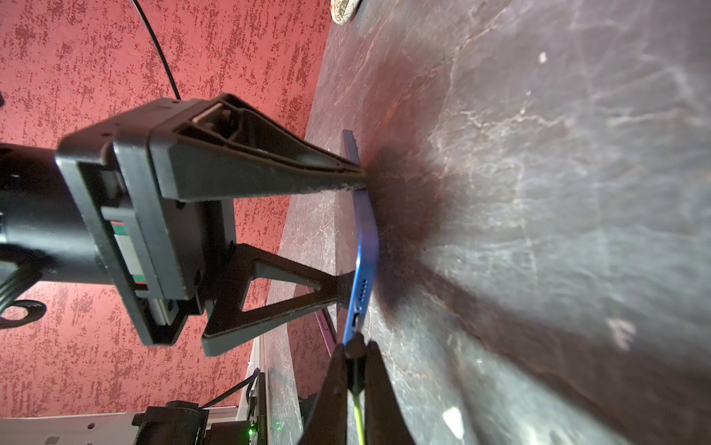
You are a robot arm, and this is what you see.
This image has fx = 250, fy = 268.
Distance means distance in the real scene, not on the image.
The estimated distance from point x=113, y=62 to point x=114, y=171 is 22.3 inches.
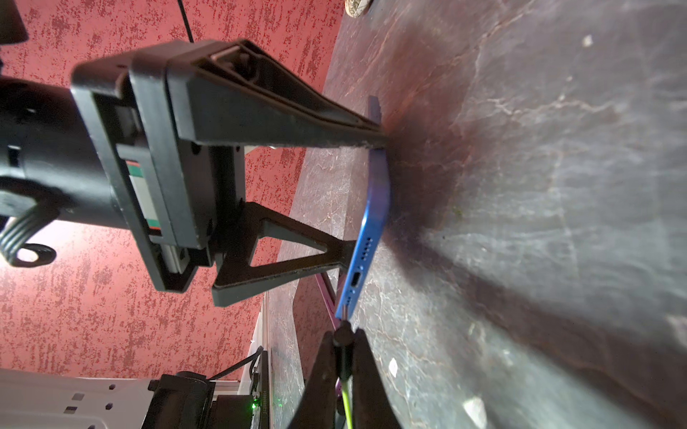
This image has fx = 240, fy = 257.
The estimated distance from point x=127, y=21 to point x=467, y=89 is 24.8 inches.
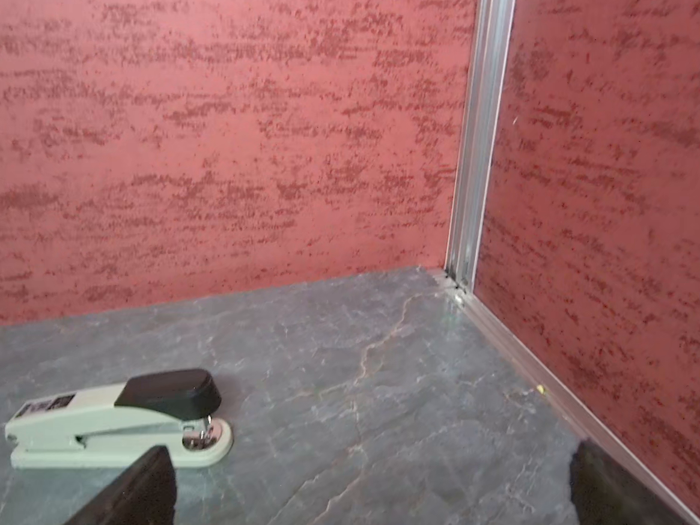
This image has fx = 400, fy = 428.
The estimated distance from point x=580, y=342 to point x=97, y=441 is 17.5 inches.
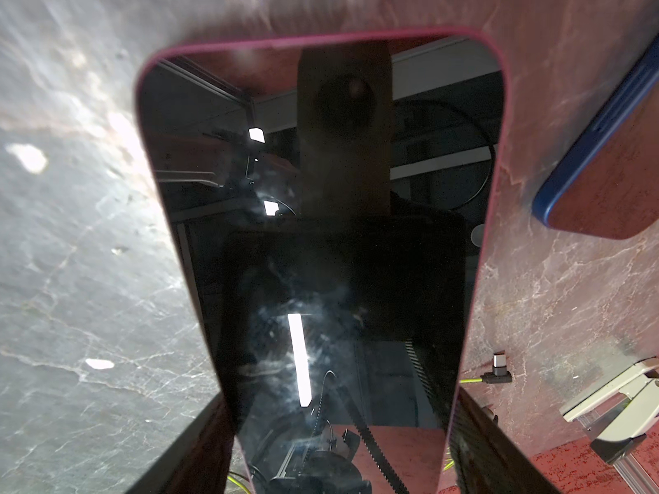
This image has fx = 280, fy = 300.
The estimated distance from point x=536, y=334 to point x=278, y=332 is 7.9 inches.
